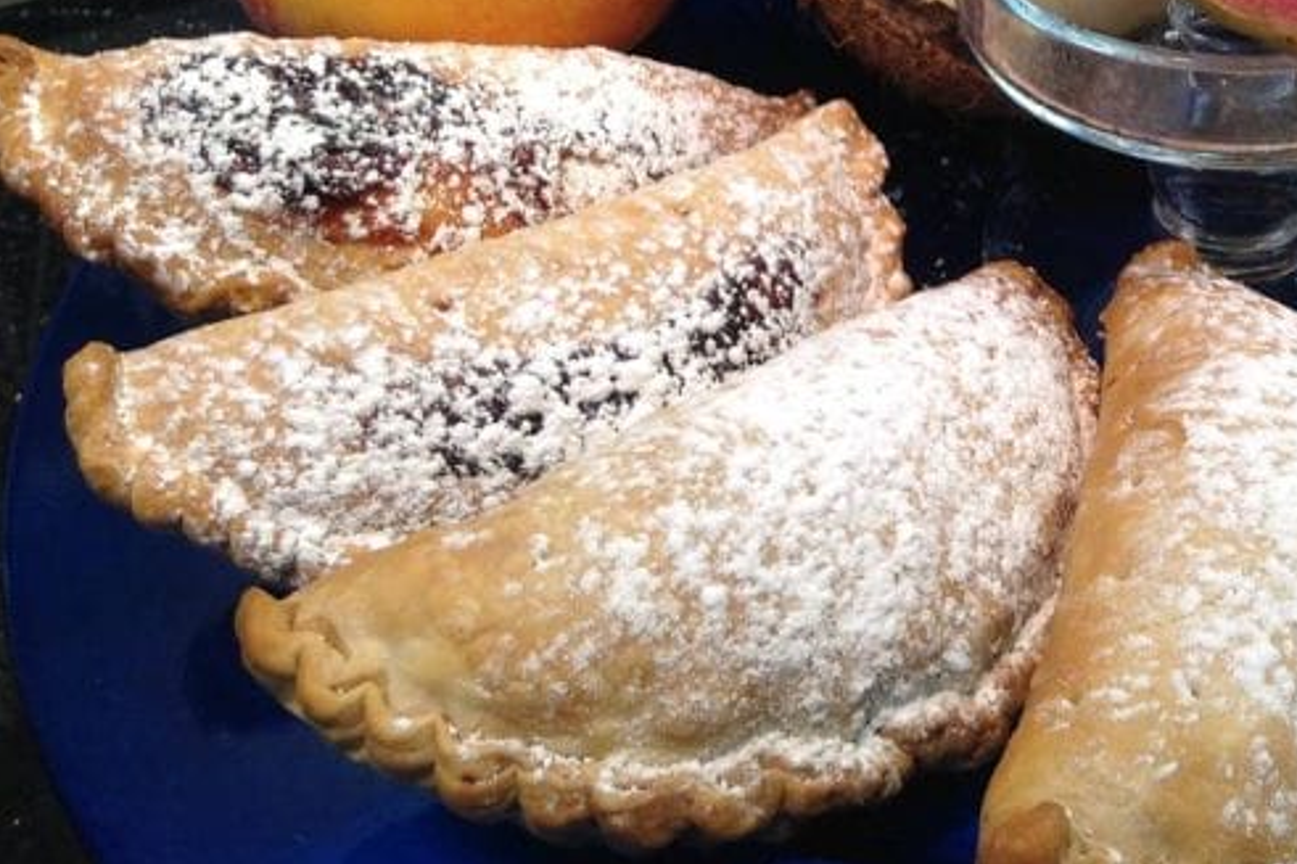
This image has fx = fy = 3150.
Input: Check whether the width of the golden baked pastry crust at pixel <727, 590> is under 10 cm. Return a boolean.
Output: true
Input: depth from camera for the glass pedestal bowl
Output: Looks like 49.9 cm.
